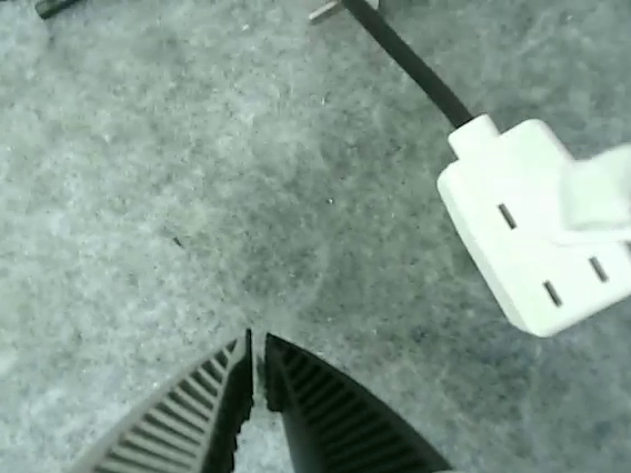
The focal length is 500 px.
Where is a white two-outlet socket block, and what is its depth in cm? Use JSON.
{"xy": [499, 191], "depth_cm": 12.6}
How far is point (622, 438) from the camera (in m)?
0.14
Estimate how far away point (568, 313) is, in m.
0.12
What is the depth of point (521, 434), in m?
0.14
